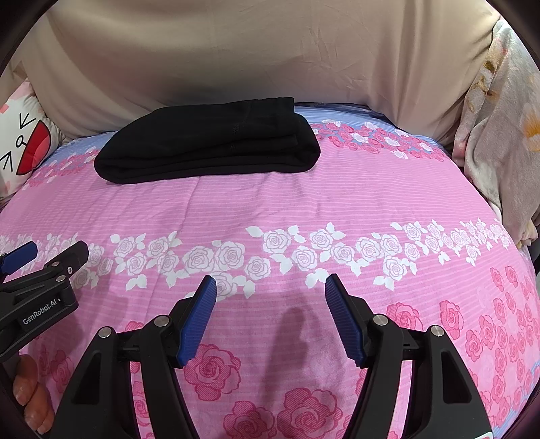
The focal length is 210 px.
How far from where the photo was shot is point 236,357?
0.108 metres

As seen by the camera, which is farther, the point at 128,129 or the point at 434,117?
the point at 434,117

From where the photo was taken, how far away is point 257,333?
12.1 centimetres

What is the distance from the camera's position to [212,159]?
236mm

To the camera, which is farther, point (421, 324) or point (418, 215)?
point (418, 215)

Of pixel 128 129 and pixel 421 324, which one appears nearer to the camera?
pixel 421 324

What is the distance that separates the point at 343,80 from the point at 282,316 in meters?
0.442

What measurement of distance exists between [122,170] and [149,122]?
0.094 metres

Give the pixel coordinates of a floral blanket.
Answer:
(499,134)

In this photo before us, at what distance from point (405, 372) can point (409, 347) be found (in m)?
0.068

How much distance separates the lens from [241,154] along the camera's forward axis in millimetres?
237

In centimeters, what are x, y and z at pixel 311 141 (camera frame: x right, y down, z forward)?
(4.9, -10.4, 23.4)

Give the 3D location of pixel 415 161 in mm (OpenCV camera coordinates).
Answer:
(268, -122, 307)

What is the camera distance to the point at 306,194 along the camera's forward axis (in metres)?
0.219

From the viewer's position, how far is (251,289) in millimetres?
142

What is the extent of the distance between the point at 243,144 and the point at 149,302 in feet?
0.620

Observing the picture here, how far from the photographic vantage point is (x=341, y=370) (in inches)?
4.01

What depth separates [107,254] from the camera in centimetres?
15.4
